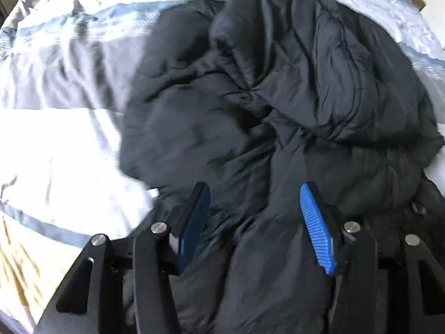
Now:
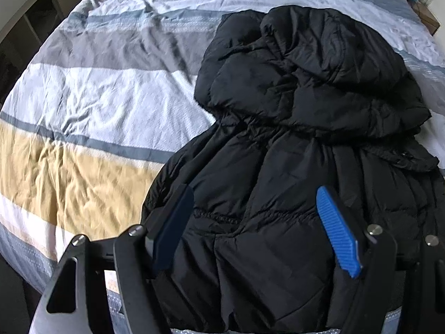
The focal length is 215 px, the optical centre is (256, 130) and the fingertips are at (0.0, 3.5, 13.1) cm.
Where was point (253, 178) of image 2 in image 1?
[219, 289]
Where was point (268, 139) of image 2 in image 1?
[234, 228]
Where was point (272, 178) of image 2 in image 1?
[246, 296]
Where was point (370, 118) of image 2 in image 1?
[385, 187]
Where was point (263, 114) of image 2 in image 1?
[222, 208]
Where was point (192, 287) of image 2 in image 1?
out of view
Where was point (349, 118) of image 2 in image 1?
[358, 195]
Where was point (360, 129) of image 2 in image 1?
[371, 207]
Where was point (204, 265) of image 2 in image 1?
out of view
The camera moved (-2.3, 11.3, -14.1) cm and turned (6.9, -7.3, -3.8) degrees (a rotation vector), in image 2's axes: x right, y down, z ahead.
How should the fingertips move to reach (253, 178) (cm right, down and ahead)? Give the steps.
Match in image 1: (219, 289)
Lens distortion: too large to triangulate
Depth ≈ 29.4 cm
Right of the camera ≈ -0.3 cm
Down from the camera ≈ 6.7 cm
Offset = (right, down, depth) − fingertips = (-0.3, 6.7, 29.4) − (0.0, 3.5, 13.1) = (-0.3, 3.2, 16.3) cm
If I closed now, would that point be between the fingertips? no
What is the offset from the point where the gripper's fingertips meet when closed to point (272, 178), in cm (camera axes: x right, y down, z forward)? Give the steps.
Match in image 1: (246, 296)
Lens distortion: too large to triangulate
Depth ≈ 28.4 cm
Right of the camera ≈ 2.2 cm
Down from the camera ≈ 6.5 cm
Offset = (right, down, depth) − fingertips = (2.2, 6.5, 28.4) − (0.0, 3.5, 13.1) = (2.2, 3.0, 15.3) cm
If I closed now, would that point be between the fingertips? no
